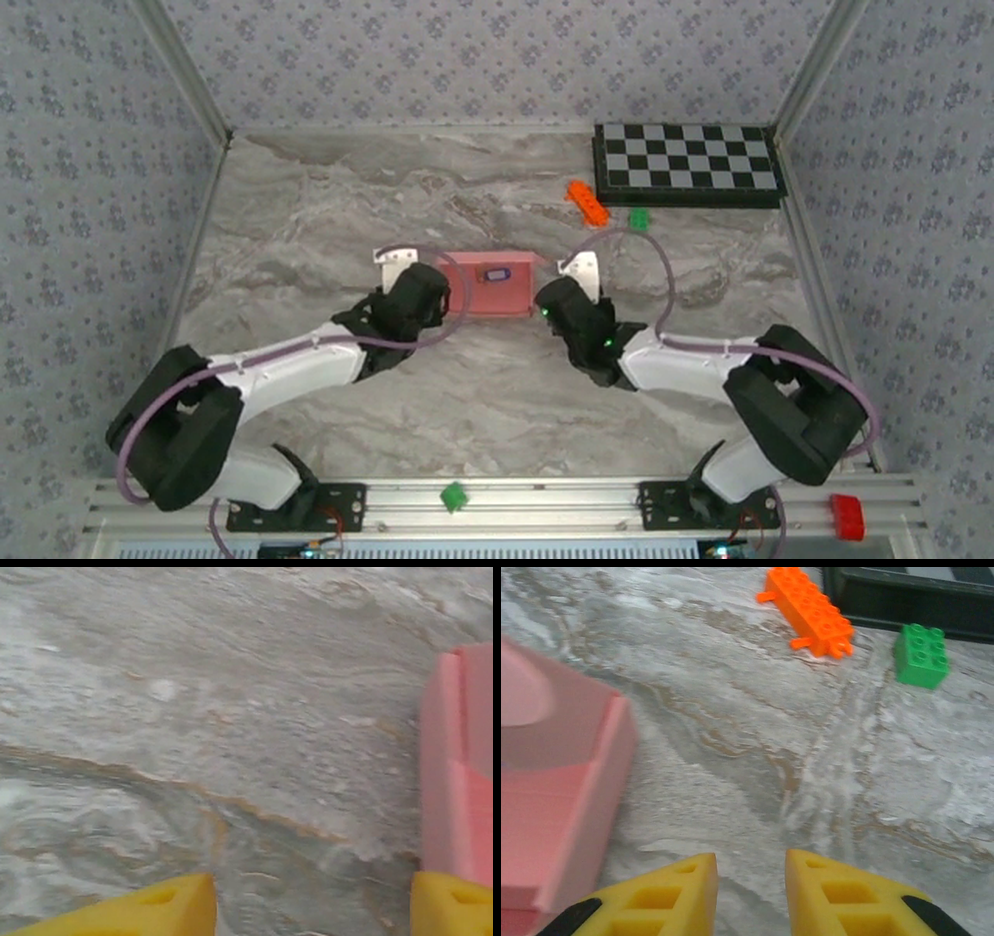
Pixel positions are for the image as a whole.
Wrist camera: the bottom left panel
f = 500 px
| the surface at column 11, row 720 distance from lens | 208 millimeters |
| the surface at column 88, row 655 distance from viewpoint | 217 millimeters |
| the surface at column 410, row 713 distance from viewpoint | 199 millimeters |
| the surface at column 198, row 908 depth value | 84 millimeters |
| the surface at column 423, row 661 z-depth | 208 millimeters |
